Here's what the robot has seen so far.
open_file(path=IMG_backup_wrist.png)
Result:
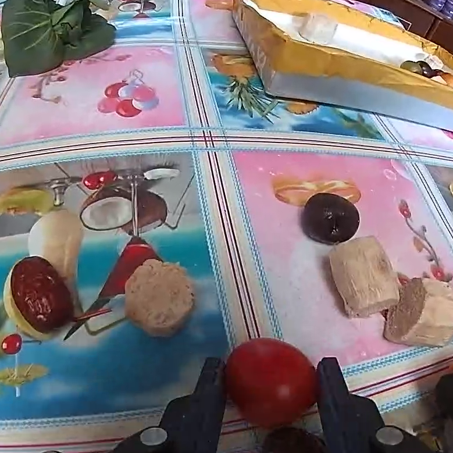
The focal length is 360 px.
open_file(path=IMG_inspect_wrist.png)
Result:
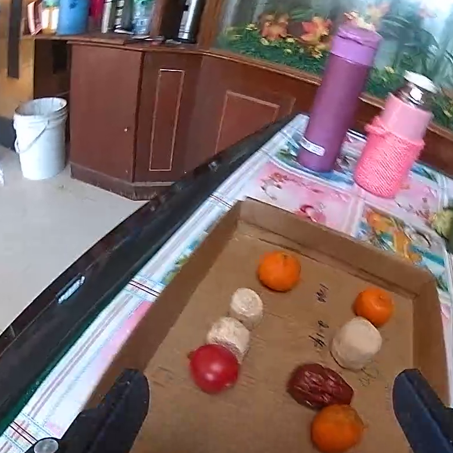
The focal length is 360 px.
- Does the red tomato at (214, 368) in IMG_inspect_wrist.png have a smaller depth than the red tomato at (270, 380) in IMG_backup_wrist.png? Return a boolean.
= False
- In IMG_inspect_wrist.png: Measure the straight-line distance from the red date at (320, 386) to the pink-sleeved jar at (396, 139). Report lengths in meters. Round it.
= 0.36
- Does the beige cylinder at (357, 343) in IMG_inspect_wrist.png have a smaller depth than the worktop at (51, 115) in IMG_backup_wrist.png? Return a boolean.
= False
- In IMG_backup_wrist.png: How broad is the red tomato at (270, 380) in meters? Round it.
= 0.03
